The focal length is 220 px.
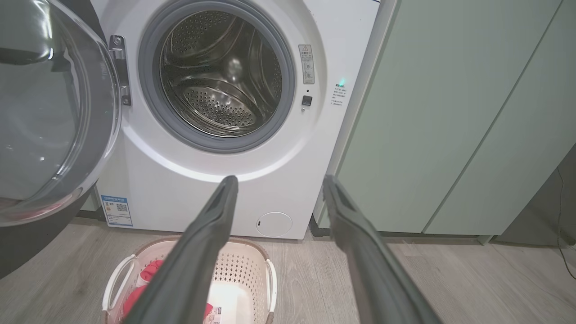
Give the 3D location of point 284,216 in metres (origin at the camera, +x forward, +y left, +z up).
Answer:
(0.679, 0.007, -0.188)

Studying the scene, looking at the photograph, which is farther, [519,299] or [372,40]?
[519,299]

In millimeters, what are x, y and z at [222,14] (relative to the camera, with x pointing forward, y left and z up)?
(427, 125, 273)

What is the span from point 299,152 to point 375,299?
1.704ft

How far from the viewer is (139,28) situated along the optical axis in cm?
42.3

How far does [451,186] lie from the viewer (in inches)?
28.00

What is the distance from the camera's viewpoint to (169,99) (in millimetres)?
519

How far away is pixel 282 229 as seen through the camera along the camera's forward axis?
0.707 m

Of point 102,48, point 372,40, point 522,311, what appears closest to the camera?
point 102,48

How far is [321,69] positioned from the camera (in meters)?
0.487

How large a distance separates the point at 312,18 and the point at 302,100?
167mm

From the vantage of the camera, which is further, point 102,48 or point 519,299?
point 519,299

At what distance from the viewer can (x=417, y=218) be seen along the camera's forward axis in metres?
0.769

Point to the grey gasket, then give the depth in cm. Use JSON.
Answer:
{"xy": [148, 89], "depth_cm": 47.7}

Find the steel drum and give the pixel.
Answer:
(220,85)

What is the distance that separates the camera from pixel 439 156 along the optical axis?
0.641m

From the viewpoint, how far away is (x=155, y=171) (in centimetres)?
55.7

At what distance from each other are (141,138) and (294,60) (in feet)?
1.330

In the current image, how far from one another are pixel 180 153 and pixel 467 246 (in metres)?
1.175
